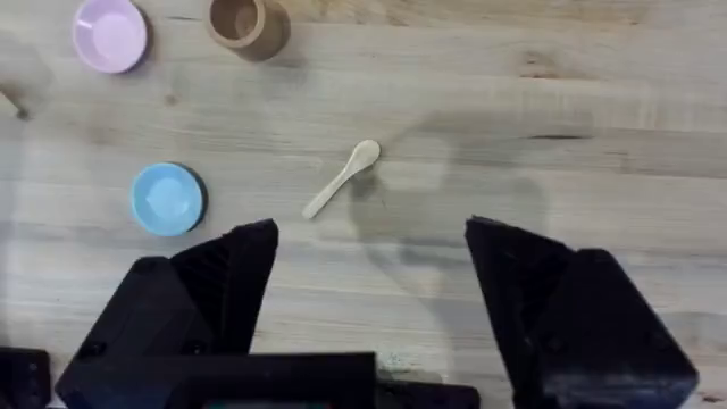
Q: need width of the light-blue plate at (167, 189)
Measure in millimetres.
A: ~82mm
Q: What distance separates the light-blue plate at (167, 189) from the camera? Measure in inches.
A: ~17.7in
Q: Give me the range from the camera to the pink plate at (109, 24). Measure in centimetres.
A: ~43.2cm
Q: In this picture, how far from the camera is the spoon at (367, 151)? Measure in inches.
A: ~17.1in
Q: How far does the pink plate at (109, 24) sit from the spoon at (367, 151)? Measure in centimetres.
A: ~30.0cm
